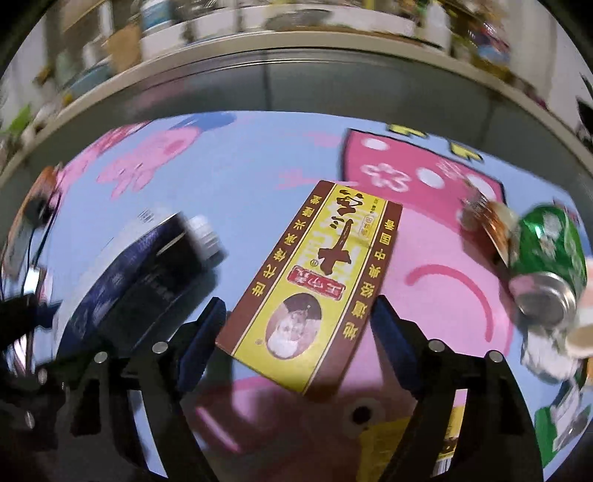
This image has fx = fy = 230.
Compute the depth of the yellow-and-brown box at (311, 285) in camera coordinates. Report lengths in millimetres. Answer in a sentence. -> That's 110 millimeters.
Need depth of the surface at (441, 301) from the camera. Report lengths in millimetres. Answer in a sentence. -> I'd say 120 millimeters.
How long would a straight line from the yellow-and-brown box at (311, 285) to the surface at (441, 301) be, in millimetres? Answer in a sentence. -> That's roughly 86 millimeters.
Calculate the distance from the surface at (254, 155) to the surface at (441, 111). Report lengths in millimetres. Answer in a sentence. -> I get 644 millimeters.
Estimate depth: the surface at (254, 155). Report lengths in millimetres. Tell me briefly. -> Approximately 221 millimeters.
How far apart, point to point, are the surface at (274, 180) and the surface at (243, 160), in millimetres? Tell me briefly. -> 51 millimeters or so.
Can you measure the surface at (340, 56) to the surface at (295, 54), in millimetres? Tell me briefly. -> ~108 millimeters
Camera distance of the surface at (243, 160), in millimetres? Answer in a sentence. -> That's 217 millimeters.
